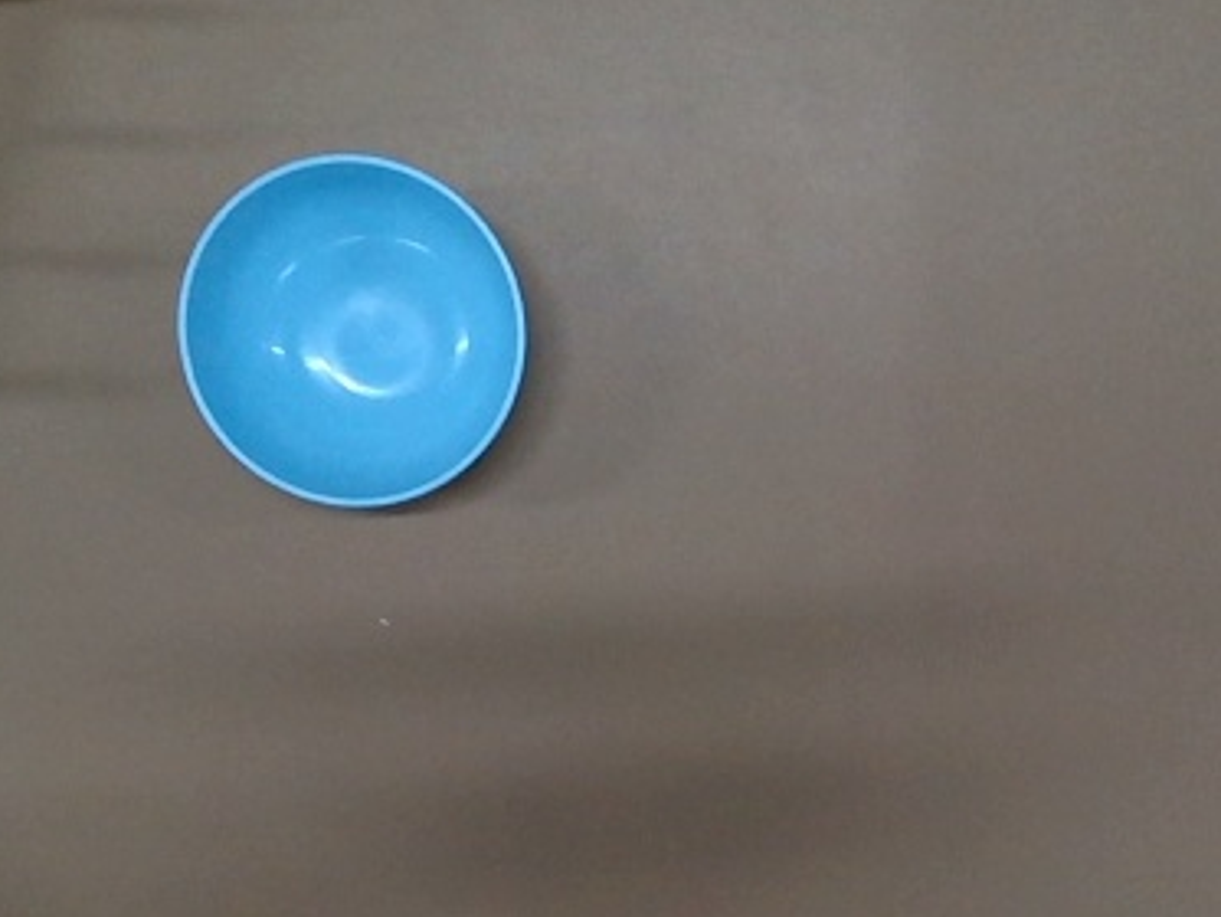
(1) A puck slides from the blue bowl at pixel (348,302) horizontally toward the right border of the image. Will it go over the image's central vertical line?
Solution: yes
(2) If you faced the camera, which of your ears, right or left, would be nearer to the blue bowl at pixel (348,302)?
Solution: right
